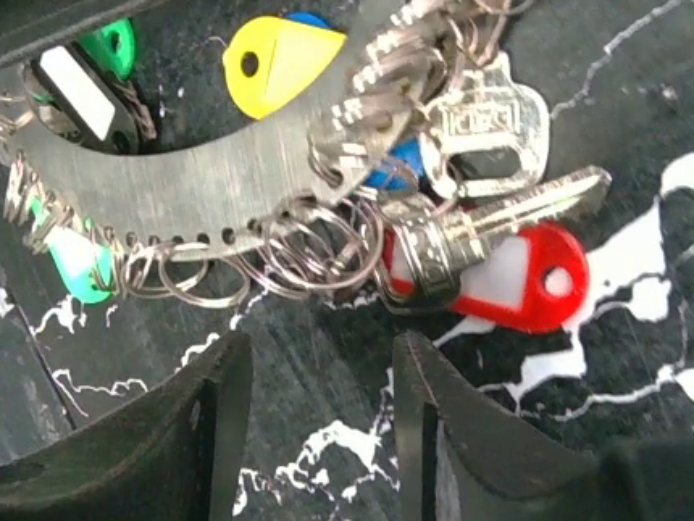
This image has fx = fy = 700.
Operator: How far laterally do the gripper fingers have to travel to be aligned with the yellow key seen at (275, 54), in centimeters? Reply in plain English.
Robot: 0.9 centimeters to the left, more or less.
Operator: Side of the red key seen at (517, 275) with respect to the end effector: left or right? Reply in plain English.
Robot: The answer is right.
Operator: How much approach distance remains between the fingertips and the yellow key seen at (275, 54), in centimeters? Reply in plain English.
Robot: The yellow key seen at (275, 54) is 5.0 centimeters ahead.
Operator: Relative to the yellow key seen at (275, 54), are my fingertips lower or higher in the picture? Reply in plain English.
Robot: The fingertips are lower in the picture.
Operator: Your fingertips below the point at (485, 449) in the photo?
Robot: No.
